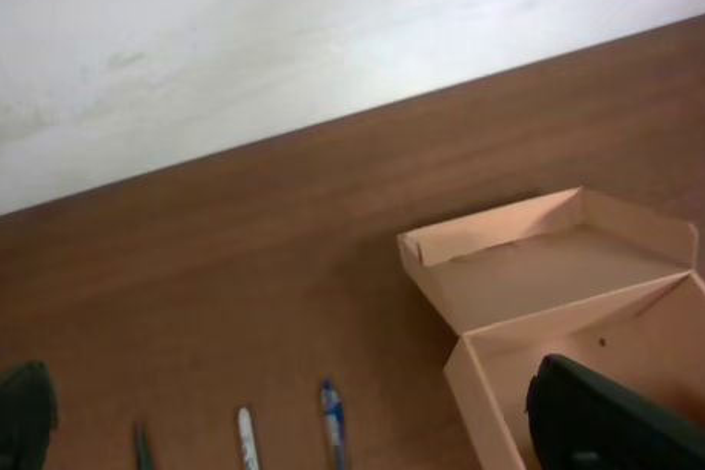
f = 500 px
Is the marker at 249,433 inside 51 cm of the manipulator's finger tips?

Yes

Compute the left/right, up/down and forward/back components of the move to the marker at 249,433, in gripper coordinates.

Left 4.3 cm, down 31.4 cm, forward 24.6 cm

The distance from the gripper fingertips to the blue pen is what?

Approx. 39.7 cm

